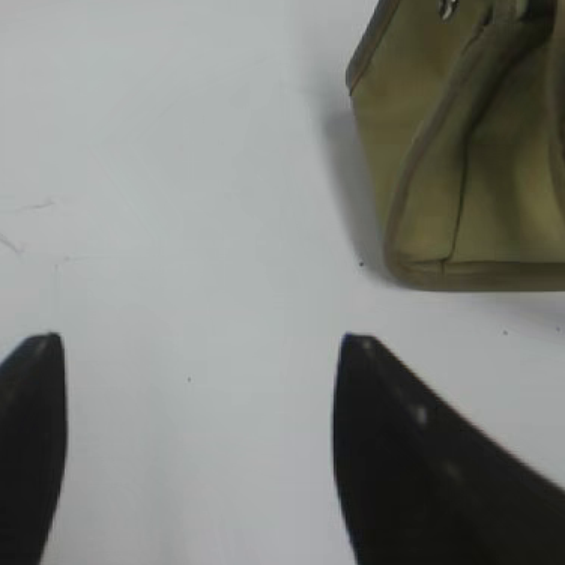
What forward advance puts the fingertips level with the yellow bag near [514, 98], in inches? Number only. 8.0
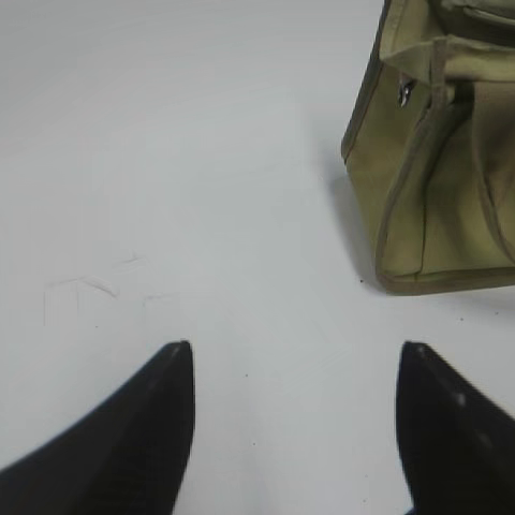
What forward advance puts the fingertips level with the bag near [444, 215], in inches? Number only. 9.3
